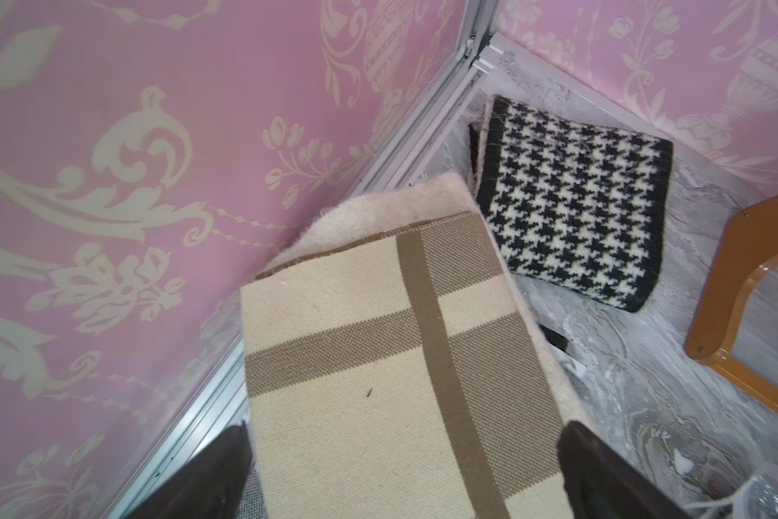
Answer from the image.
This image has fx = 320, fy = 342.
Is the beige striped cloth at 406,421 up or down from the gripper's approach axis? Down.
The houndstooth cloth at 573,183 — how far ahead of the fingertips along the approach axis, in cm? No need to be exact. Approximately 27 centimeters.
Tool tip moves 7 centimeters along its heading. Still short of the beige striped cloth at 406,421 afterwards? Yes.
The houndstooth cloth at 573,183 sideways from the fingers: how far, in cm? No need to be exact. Right 18 centimeters.
